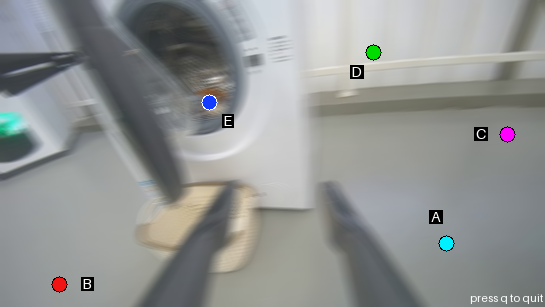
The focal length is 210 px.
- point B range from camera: 545 millimetres
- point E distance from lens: 590 millimetres
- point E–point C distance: 1133 millimetres
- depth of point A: 482 millimetres
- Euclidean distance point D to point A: 964 millimetres
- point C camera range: 785 millimetres
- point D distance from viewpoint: 1084 millimetres
